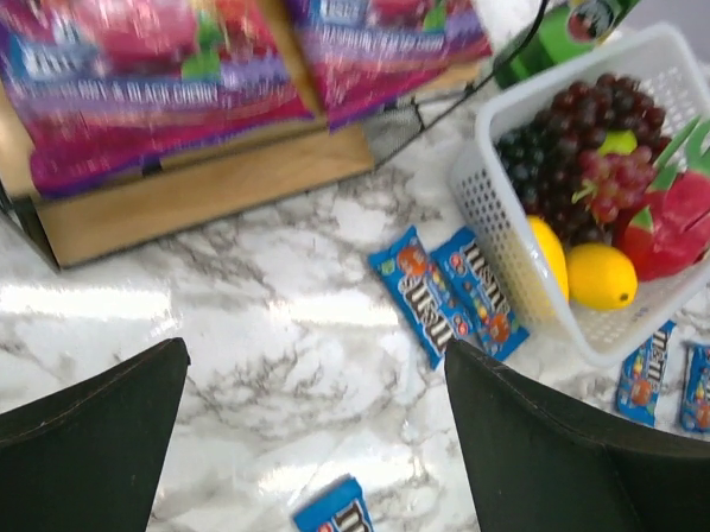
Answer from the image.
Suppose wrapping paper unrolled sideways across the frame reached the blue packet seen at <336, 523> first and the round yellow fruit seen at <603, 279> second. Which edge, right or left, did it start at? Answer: left
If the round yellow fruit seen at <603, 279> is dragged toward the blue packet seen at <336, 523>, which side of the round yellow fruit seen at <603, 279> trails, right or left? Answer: right
